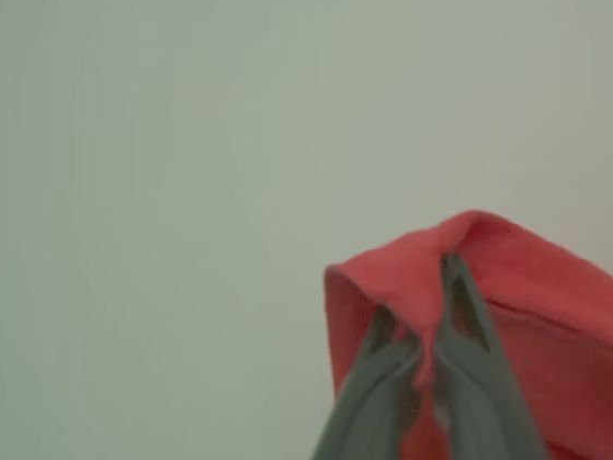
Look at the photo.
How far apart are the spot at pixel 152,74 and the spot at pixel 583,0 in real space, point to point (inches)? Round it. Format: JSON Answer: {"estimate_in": 8}
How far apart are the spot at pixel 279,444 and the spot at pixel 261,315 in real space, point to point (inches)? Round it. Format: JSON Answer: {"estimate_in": 2}
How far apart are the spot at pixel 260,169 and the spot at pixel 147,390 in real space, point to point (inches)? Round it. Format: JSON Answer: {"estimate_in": 4}
